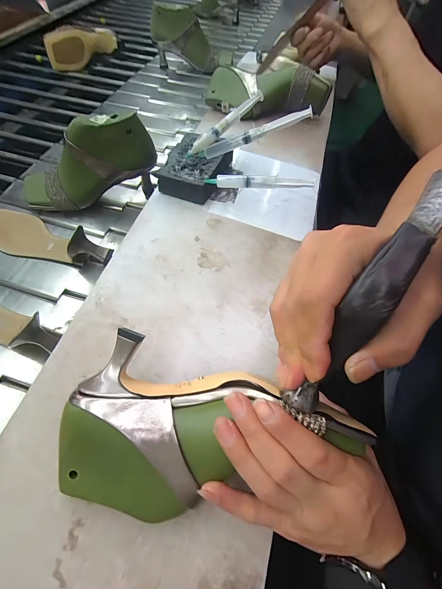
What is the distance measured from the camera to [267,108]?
52.9cm

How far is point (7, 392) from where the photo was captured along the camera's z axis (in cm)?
30.5

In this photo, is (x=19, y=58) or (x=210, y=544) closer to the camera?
(x=210, y=544)

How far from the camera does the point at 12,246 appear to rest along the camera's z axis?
40.4 centimetres

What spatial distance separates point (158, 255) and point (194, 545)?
29.1 cm

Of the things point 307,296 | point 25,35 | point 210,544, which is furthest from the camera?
point 25,35

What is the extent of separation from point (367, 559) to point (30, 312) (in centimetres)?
43.2

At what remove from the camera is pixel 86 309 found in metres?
0.304

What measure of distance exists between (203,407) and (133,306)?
153mm

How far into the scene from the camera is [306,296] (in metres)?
0.147

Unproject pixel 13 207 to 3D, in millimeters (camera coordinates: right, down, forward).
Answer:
(-362, -152, 458)

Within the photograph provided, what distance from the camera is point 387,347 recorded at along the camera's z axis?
0.467ft

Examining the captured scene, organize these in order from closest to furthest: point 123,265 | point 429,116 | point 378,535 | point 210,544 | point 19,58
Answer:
point 378,535 → point 210,544 → point 123,265 → point 429,116 → point 19,58

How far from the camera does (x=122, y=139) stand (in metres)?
0.397

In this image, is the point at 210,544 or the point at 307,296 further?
the point at 210,544

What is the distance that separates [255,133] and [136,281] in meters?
0.268

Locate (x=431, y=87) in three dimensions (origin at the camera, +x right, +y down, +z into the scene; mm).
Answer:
(337, -331, 420)

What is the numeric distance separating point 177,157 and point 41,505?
0.432 m

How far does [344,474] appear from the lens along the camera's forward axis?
6.72 inches

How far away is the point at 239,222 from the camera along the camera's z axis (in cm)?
38.3

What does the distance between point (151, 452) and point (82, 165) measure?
16.29 inches

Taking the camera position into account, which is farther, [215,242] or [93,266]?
[93,266]

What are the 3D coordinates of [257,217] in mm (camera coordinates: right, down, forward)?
(54, -115, 392)
